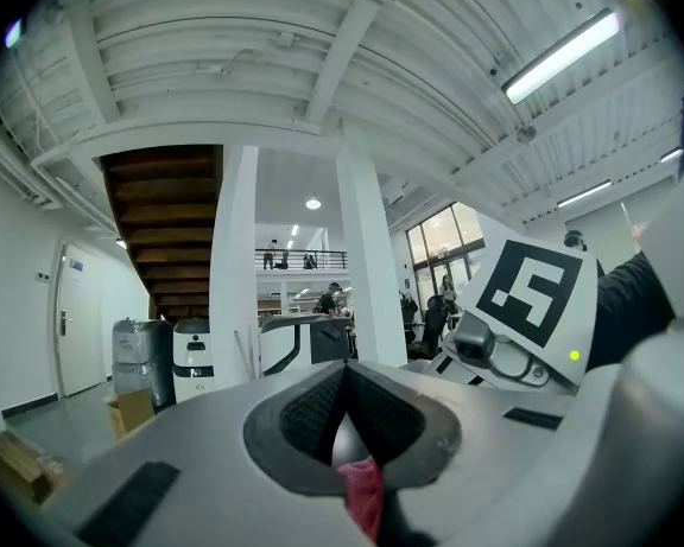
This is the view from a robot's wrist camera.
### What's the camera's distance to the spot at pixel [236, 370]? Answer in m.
0.9 metres

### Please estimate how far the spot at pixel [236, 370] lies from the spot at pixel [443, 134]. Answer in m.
2.7 metres

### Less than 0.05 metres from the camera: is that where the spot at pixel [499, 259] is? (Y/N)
N

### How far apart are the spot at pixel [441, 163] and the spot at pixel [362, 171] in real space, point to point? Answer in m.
1.3 metres

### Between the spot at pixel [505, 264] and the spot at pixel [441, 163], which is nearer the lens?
the spot at pixel [505, 264]

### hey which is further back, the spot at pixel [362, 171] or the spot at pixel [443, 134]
the spot at pixel [443, 134]

